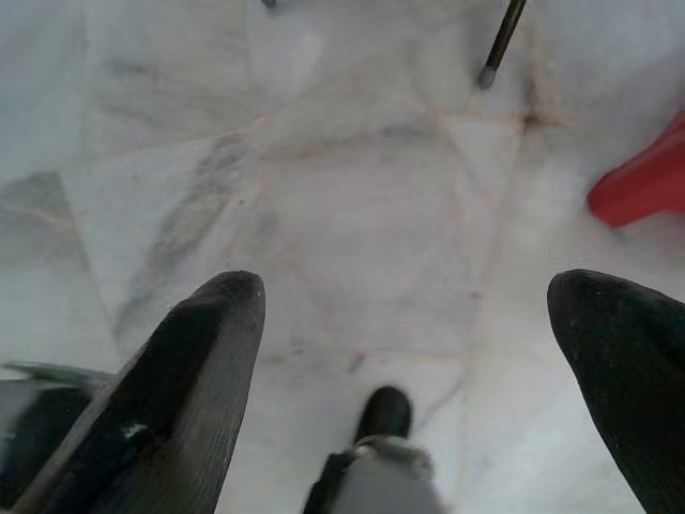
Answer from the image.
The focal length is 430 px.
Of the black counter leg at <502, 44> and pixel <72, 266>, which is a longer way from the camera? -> pixel <72, 266>
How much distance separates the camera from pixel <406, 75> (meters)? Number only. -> 0.674
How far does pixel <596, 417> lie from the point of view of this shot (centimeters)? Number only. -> 8.6
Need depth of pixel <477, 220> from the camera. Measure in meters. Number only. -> 0.637
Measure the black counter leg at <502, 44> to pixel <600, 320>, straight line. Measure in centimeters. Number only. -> 65.3
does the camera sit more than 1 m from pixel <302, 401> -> No
